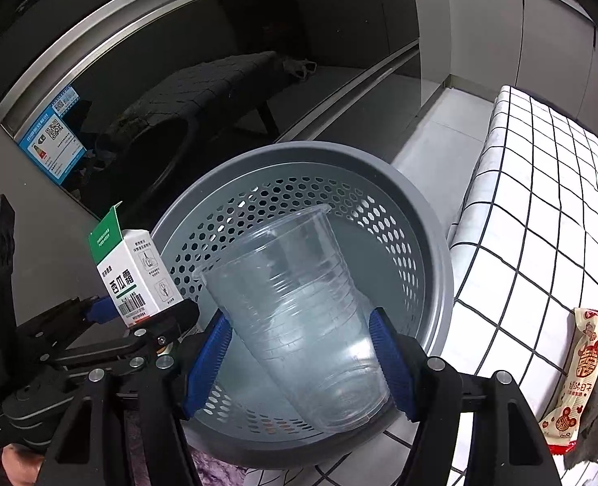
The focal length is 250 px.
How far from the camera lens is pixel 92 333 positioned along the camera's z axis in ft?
0.766

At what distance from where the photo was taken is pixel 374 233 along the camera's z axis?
237 mm

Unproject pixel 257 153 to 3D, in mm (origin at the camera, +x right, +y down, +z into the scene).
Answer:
(-41, -88, 233)

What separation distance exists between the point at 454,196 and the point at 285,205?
2.041ft

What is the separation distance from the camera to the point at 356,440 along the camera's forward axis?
0.318 ft

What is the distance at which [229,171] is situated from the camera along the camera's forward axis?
0.242m

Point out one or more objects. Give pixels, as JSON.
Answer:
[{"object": "red-and-cream snack wrapper", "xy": [580, 376]}, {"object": "dark glass appliance door", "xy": [226, 79]}, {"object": "clear plastic cup", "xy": [299, 307]}, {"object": "black-and-white checked cloth", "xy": [543, 222]}]

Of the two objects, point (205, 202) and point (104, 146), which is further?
point (205, 202)

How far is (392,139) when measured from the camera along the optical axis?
2.231 ft

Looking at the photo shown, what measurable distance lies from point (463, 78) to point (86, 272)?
59.16 inches

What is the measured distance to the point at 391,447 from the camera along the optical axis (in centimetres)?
10.3

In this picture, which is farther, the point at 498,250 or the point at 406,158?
the point at 406,158

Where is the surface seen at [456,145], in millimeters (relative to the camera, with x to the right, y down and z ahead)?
(585, -374, 750)

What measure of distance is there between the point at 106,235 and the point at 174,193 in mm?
148

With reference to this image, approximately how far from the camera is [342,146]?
8.04 inches

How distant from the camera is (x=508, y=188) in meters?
0.164

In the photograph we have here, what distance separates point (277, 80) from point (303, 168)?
16.5 centimetres

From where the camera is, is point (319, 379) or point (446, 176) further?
point (446, 176)
